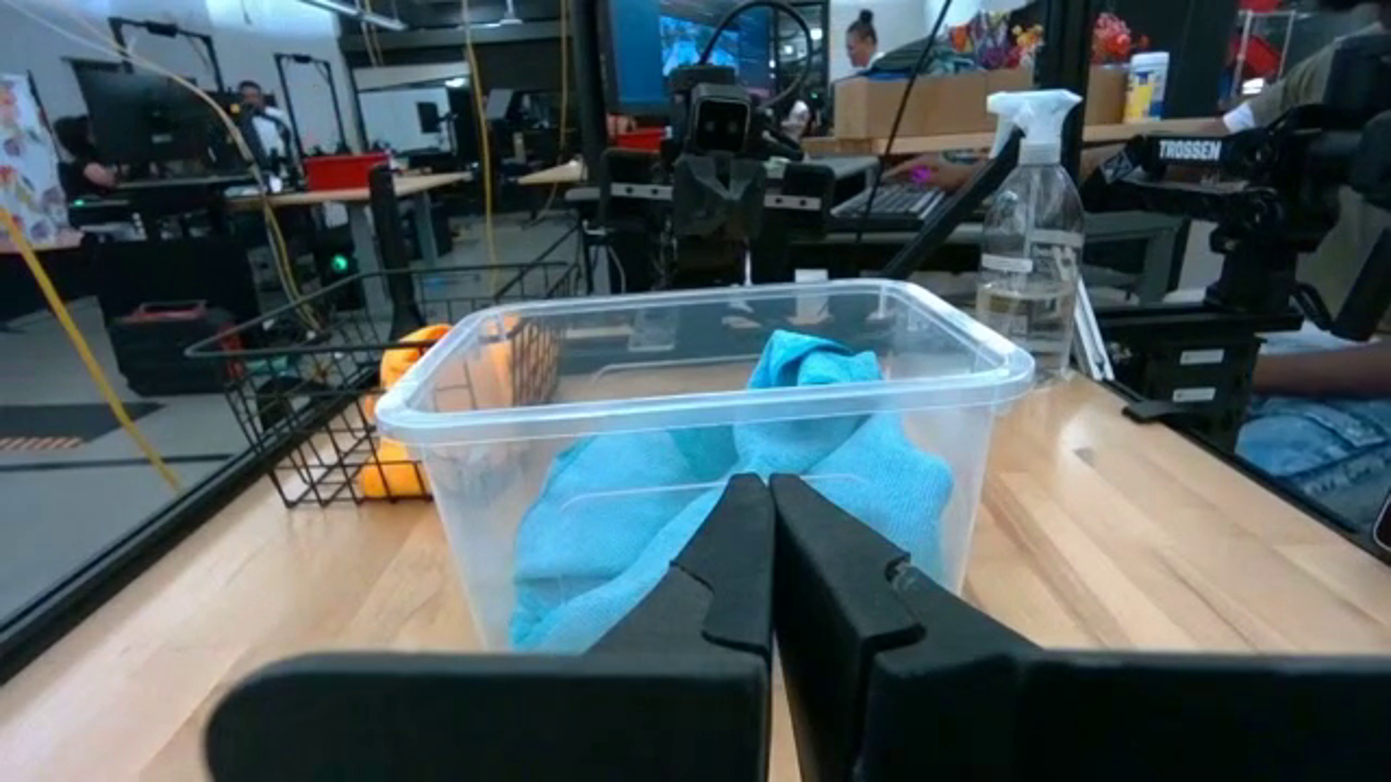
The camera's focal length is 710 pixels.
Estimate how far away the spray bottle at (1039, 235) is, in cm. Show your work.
Actual span ≈ 8.5 cm
Edges: (984, 233), (1082, 238)
Span in pixels = √((1082 − 984)² + (238 − 233)²) = 98 px
Distance from the camera = focal length × actual span / span in pixels = 710 × 8.5 / 98 = 61.6 cm
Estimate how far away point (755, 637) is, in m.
0.062
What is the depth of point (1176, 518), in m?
0.430
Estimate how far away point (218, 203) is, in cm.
378.3
